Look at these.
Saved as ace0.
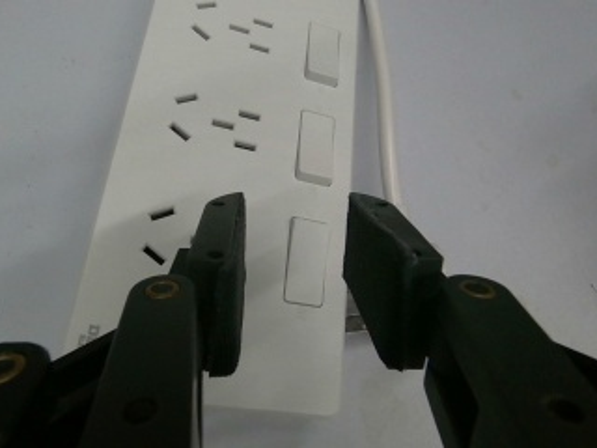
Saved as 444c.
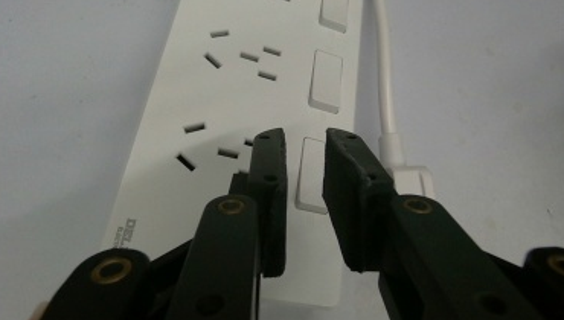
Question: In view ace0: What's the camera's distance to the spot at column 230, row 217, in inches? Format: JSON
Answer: {"estimate_in": 3.6}

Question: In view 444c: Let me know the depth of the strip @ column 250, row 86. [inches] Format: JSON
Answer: {"estimate_in": 5.3}

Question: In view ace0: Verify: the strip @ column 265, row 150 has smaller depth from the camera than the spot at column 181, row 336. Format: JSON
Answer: {"estimate": false}

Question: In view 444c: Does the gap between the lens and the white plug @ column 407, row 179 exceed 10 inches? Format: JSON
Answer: {"estimate": false}

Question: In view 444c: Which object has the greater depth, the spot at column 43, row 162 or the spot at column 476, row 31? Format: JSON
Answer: {"estimate": "spot at column 476, row 31"}

